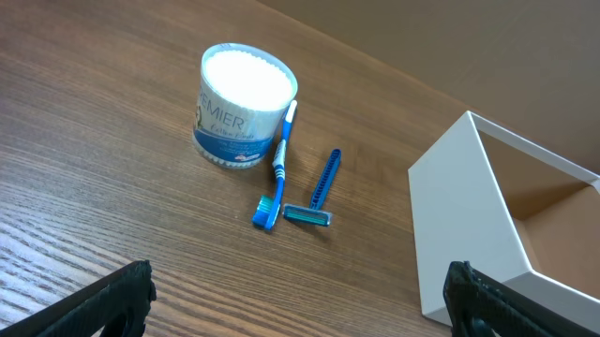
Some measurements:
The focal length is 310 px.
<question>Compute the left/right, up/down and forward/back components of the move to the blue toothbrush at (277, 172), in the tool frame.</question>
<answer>0.8 inches left; 2.2 inches down; 7.3 inches forward</answer>
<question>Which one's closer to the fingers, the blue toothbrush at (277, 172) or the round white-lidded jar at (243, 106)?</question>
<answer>round white-lidded jar</answer>
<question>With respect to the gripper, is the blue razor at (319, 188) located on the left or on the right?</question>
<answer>right</answer>
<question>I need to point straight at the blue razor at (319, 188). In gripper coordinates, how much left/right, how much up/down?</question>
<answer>0.7 inches right; 3.1 inches down</answer>
